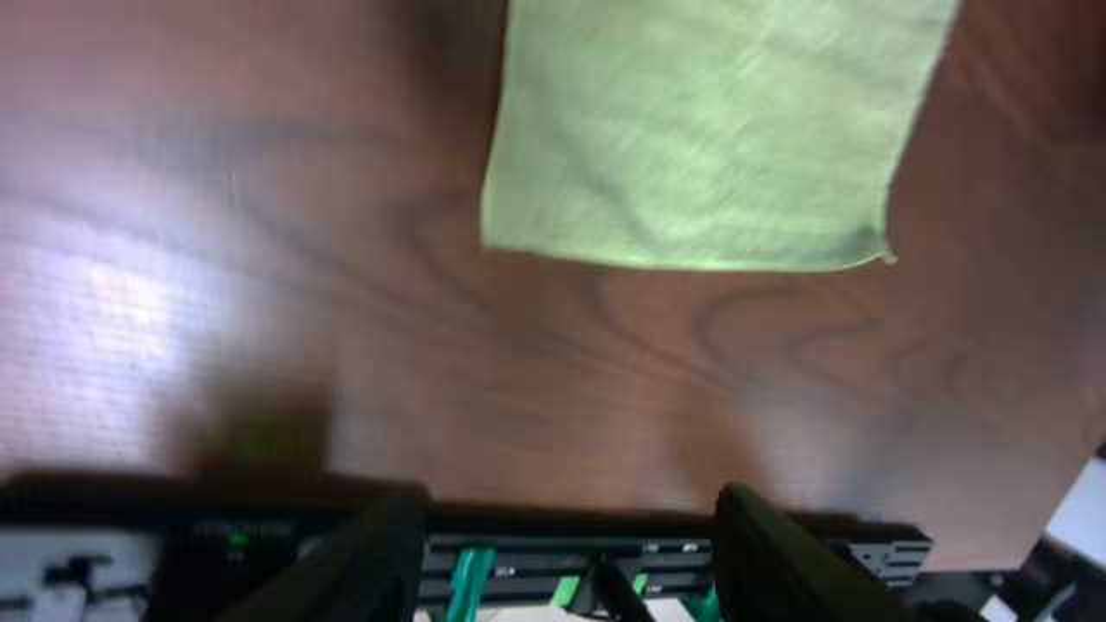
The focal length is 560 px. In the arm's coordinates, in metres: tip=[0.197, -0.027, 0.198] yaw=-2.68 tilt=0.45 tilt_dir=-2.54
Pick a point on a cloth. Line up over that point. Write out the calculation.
Cloth: at (709, 114)
Going straight down, the gripper lands at: (369, 228)
Gap right in the image ≈ 0.194 m
Gap up in the image ≈ 0.050 m
Image right, in the arm's axes = (cos(yaw), sin(yaw)) = (cos(-2.68), sin(-2.68)) = (-0.895, -0.445)
Image up, in the arm's axes = (-sin(yaw), cos(yaw)) = (0.445, -0.895)
Move = gap right × image right + gap up × image up = 0.194 × (-0.895, -0.445) + 0.050 × (0.445, -0.895) = (-0.151, -0.131) m
New position = tip + move = (0.197, -0.027) + (-0.151, -0.131) = (0.046, -0.158) m
Distance to move = √((-0.151)² + (-0.131)²) = 0.200 m
Lined up before the move (within 0.02 m)? 0.200 ≥ 0.02, so no
